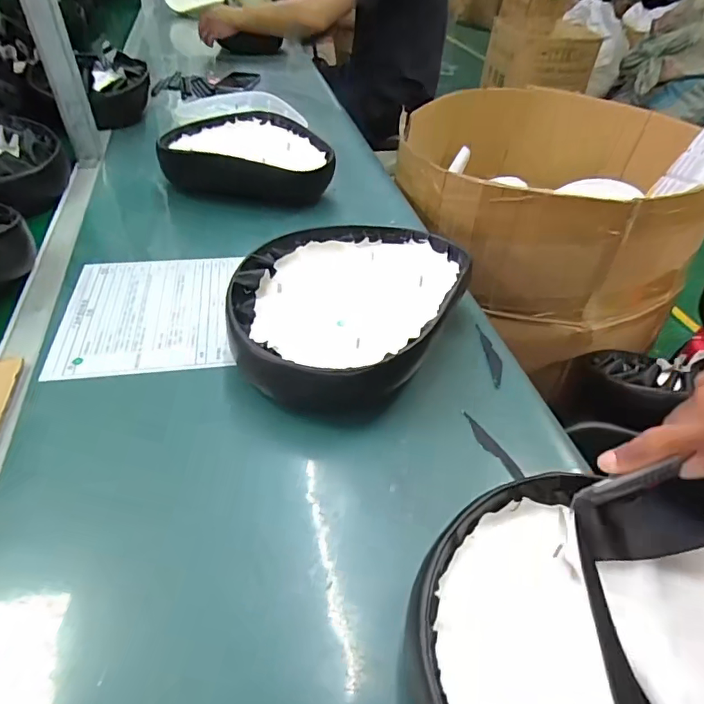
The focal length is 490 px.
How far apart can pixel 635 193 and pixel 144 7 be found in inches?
83.72

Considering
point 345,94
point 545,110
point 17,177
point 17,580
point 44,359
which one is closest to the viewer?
point 17,580

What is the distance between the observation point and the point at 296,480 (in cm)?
41.7

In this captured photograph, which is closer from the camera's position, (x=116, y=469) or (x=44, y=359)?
(x=116, y=469)

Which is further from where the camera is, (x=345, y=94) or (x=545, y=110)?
(x=345, y=94)

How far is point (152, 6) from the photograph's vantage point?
2.073 metres

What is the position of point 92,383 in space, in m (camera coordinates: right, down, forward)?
(-0.255, 0.031, 0.489)

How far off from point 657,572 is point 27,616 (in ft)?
1.372

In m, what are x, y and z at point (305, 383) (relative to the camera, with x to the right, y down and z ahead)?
(-0.045, 0.030, 0.475)

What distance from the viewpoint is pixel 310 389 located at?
474 mm

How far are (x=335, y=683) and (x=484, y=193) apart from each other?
0.676 m

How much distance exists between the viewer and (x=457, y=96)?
112.1cm

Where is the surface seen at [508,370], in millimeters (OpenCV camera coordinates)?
(169, 20, 533)

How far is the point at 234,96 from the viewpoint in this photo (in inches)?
43.39

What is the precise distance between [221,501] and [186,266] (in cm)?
35.5

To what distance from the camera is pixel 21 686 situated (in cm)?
30.6

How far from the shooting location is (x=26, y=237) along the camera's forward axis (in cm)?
60.8

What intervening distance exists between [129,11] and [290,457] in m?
2.596

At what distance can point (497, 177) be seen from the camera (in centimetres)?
133.5

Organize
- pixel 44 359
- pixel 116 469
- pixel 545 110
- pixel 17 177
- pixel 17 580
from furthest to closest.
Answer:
pixel 545 110 → pixel 17 177 → pixel 44 359 → pixel 116 469 → pixel 17 580

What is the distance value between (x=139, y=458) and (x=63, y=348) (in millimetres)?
184

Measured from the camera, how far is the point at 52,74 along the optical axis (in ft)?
2.576
